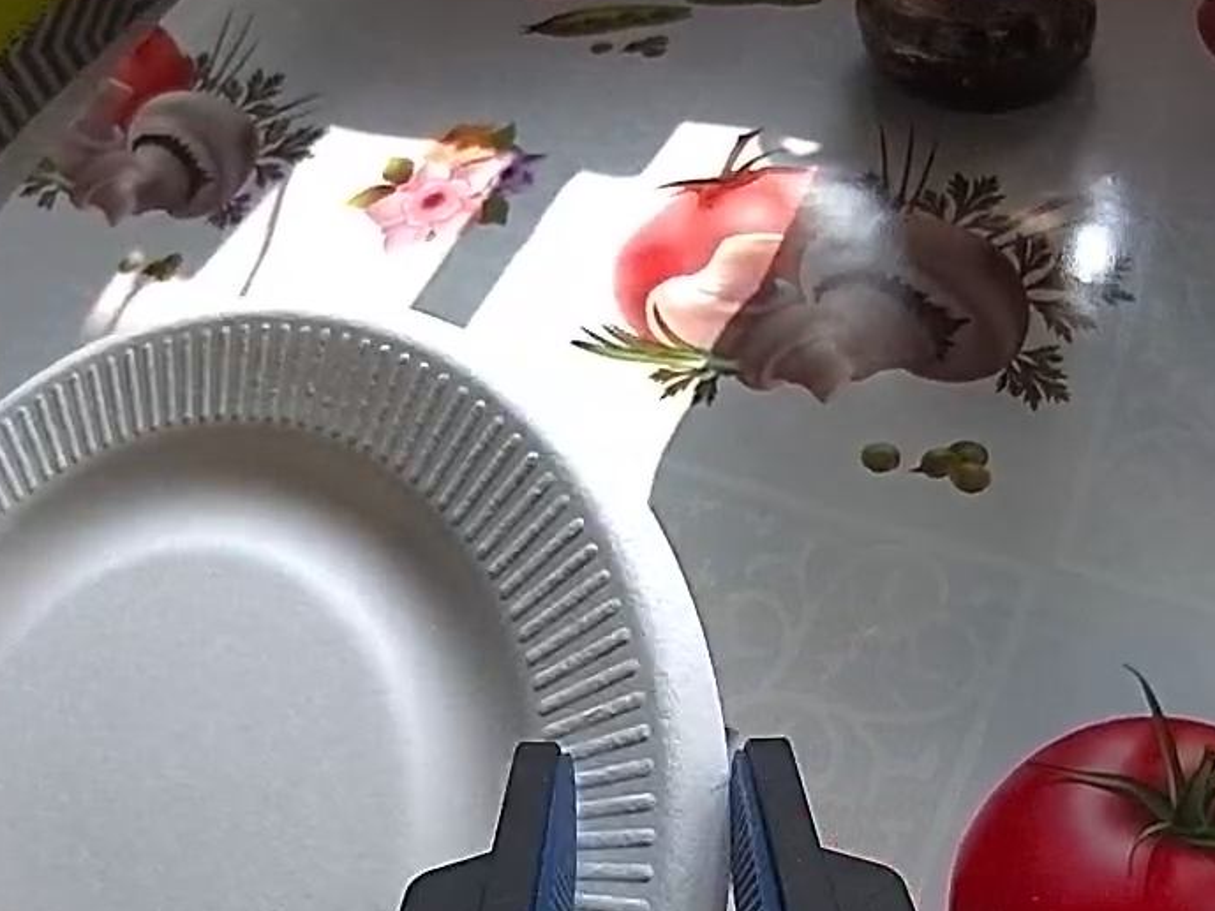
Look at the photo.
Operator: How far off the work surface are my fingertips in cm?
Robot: I'd estimate 5.8 centimetres.
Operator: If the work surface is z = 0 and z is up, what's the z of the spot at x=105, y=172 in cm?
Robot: Its height is 2.0 centimetres.
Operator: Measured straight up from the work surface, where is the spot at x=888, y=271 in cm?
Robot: Its height is 0.0 centimetres.
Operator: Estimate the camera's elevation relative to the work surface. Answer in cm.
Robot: The camera is at 18.2 centimetres.
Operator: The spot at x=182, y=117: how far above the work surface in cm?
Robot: It's 1.6 centimetres up.
